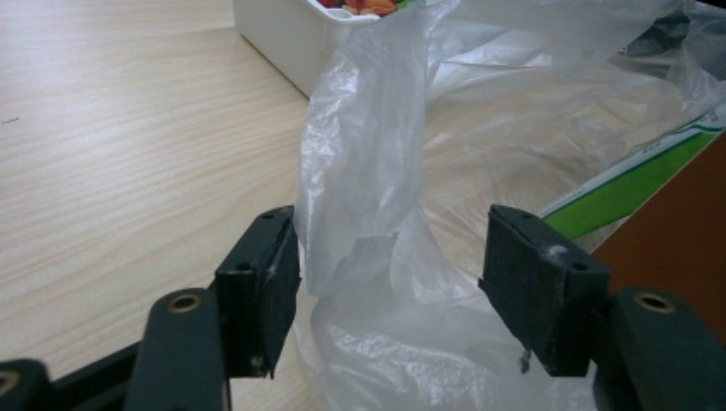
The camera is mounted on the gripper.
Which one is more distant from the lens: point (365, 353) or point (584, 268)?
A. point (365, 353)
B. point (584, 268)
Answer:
A.
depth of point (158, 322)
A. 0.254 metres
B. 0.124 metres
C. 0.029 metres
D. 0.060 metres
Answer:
D.
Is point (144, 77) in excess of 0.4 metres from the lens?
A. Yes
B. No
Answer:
B.
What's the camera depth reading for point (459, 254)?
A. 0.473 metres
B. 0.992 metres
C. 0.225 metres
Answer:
C.
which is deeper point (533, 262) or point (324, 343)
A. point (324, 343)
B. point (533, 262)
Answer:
A.
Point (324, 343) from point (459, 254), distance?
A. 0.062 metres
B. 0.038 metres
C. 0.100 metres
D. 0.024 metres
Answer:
C.
